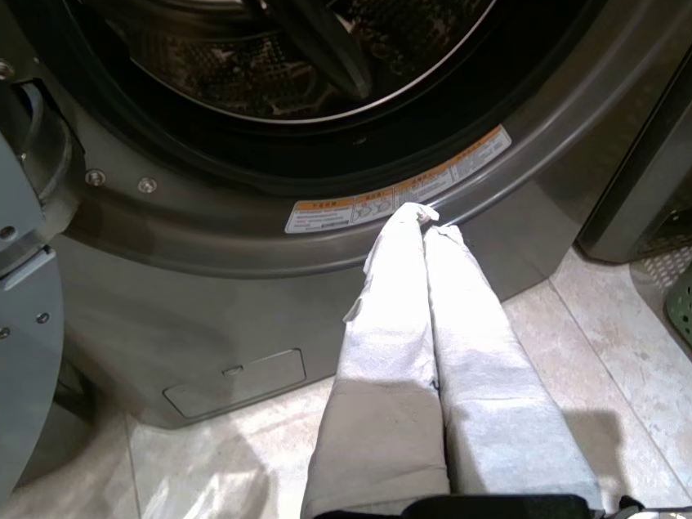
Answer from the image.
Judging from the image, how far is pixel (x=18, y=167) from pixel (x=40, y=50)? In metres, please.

~0.085 m

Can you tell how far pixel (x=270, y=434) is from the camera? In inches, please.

~28.3 in

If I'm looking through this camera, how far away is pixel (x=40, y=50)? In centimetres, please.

~30.5 cm

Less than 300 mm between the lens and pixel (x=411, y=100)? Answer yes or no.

No

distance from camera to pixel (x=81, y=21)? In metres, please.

~0.311 m

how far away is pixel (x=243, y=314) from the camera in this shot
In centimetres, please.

~53.2 cm

